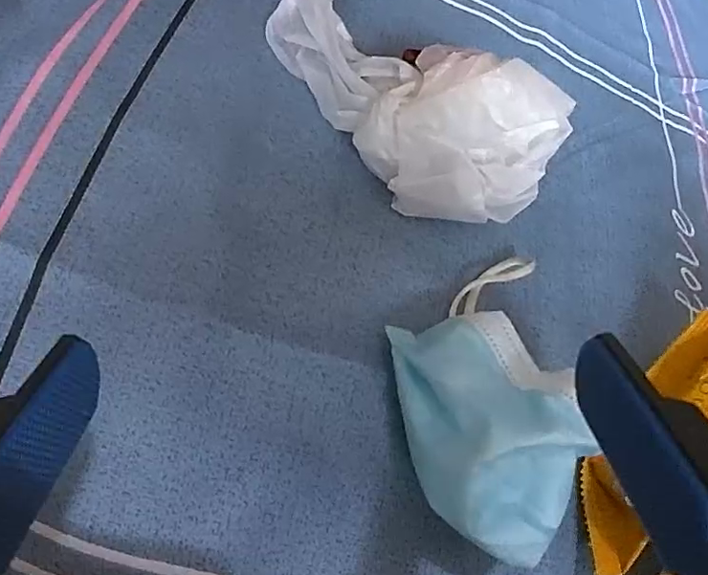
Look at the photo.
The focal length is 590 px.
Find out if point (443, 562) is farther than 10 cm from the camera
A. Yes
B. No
A. Yes
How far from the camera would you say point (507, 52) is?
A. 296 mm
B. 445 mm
A. 296 mm
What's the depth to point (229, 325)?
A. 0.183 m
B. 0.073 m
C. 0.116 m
A. 0.183 m
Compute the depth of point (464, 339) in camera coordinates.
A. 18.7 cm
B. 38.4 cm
A. 18.7 cm
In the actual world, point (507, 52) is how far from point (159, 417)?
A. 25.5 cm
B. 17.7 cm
A. 25.5 cm
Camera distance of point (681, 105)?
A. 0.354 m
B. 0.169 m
A. 0.354 m
